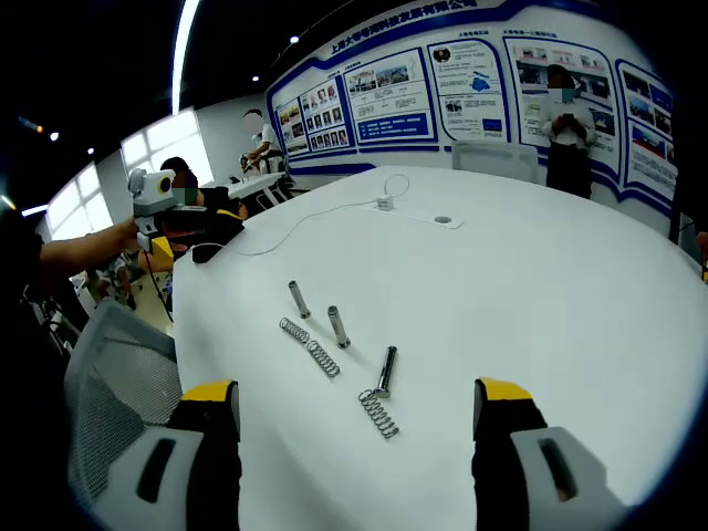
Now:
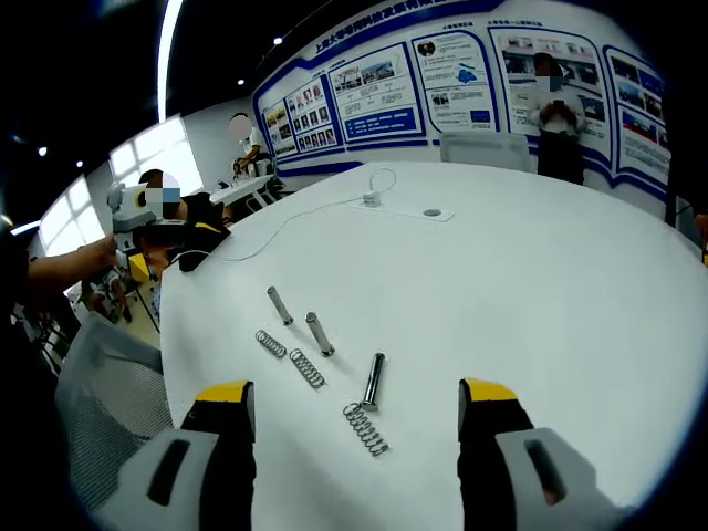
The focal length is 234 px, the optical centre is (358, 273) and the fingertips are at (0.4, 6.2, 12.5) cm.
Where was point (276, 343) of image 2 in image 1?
[302, 332]
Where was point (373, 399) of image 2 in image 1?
[386, 387]
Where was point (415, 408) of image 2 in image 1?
[424, 397]
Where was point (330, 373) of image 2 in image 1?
[345, 363]
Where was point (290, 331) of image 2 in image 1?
[307, 324]
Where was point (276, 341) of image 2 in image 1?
[302, 330]
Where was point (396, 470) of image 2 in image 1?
[407, 451]
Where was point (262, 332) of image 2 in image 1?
[287, 320]
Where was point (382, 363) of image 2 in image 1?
[395, 356]
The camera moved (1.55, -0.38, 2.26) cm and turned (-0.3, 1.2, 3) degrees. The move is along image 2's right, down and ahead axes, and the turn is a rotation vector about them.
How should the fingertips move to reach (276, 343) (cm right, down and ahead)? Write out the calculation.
Match in image 1: (302, 332)
Lens distortion: too large to triangulate
Depth ≈ 26.4 cm
Right of the camera ≈ -10.0 cm
Down from the camera ≈ 8.5 cm
Offset = (right, down, depth) − fingertips = (-10.0, 8.5, 26.4) − (0.4, 6.2, 12.5) = (-10.4, 2.3, 13.9) cm
Between the fingers? no
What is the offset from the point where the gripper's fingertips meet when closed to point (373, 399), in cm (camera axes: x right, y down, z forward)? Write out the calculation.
Match in image 1: (386, 387)
Lens distortion: too large to triangulate
Depth ≈ 18.3 cm
Right of the camera ≈ 1.3 cm
Down from the camera ≈ 11.1 cm
Offset = (right, down, depth) − fingertips = (1.3, 11.1, 18.3) − (0.4, 6.2, 12.5) = (0.9, 4.9, 5.8) cm
Between the fingers? no
